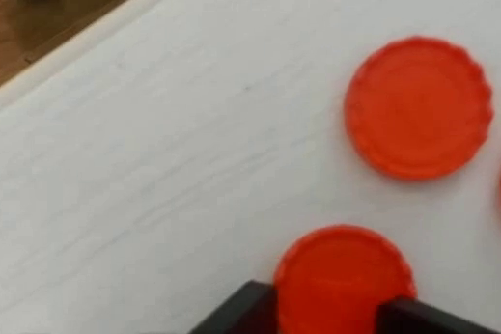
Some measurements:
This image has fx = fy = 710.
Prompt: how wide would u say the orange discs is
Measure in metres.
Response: 0.032 meters

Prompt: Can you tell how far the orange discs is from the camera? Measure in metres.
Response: 0.155 meters

